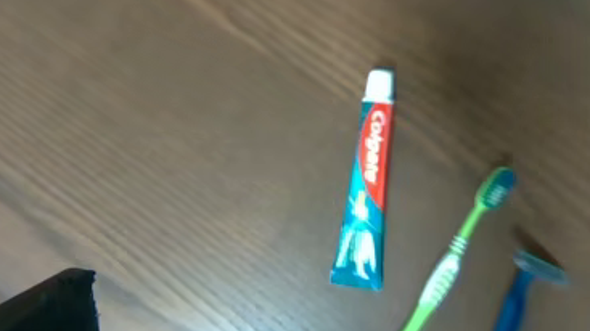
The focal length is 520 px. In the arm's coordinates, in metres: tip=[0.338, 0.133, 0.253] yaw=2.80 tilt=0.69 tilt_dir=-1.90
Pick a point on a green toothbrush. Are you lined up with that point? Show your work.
Green toothbrush: pixel (499, 183)
Going straight down, the gripper lands at: (336, 253)
Offset right in the image: about 0.111 m
Offset up in the image: about 0.048 m
Image right, in the arm's axes = (cos(yaw), sin(yaw)) = (cos(2.80), sin(2.80)) = (-0.942, 0.335)
Image up, in the arm's axes = (-sin(yaw), cos(yaw)) = (-0.335, -0.942)
Move = offset right * image right + offset up * image up = 0.111 * (-0.942, 0.335) + 0.048 * (-0.335, -0.942) = (-0.121, -0.008) m
Goal = tip + move = (0.338, 0.133) + (-0.121, -0.008) = (0.217, 0.125) m
Distance to move = sqrt((-0.121)^2 + (-0.008)^2) = 0.121 m
Lined up (within 0.02 m)? 0.121 >= 0.02, so no
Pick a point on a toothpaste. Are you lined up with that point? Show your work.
Toothpaste: pixel (356, 272)
Going straight down, the gripper lands at: (336, 253)
Offset right in the image: about 0.013 m
Offset up in the image: about -0.011 m
Image right, in the arm's axes = (cos(yaw), sin(yaw)) = (cos(2.80), sin(2.80)) = (-0.942, 0.335)
Image up, in the arm's axes = (-sin(yaw), cos(yaw)) = (-0.335, -0.942)
Move = offset right * image right + offset up * image up = 0.013 * (-0.942, 0.335) + (-0.011) * (-0.335, -0.942) = (-0.009, 0.015) m
Goal = tip + move = (0.338, 0.133) + (-0.009, 0.015) = (0.329, 0.148) m
Distance to move = sqrt((-0.009)^2 + 0.015^2) = 0.017 m
Lined up (within 0.02 m)? 0.017 < 0.02, so yes
